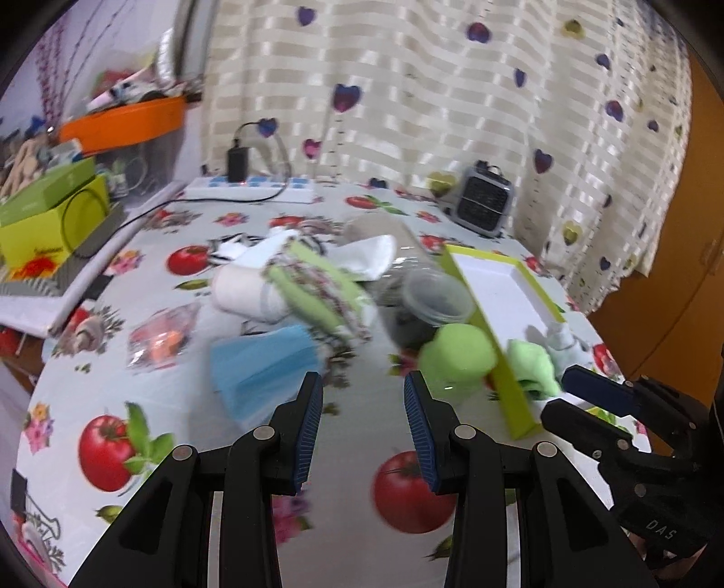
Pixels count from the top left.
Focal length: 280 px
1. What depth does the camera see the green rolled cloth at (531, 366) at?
Estimated at 9.7 inches.
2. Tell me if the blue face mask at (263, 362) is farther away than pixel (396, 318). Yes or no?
No
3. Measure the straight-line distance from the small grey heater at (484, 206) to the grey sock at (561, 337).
I'd say 13.7 inches.
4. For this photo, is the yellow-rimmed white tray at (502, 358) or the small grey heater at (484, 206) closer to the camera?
Pretty sure it's the yellow-rimmed white tray.
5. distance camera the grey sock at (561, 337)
It's 10.1 inches away.
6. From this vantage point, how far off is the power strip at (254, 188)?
I'd estimate 17.7 inches.
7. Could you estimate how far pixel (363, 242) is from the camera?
Roughly 10.5 inches.
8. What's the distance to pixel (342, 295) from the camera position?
9.3 inches or so.
